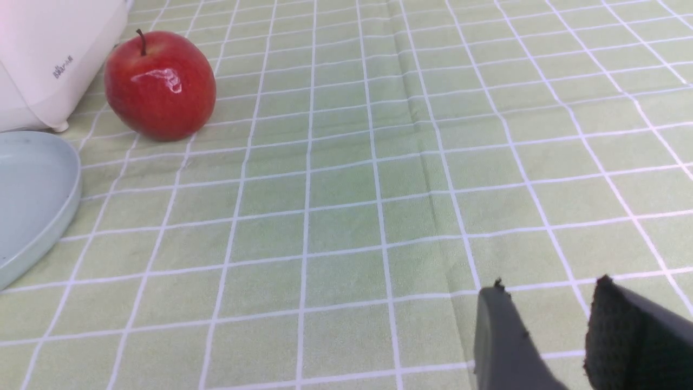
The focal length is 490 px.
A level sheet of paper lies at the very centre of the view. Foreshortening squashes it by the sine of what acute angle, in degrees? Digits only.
42

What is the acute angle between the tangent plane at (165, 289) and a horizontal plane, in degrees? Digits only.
0

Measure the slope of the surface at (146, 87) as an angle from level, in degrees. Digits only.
61

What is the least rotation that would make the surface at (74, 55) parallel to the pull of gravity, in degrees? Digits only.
2

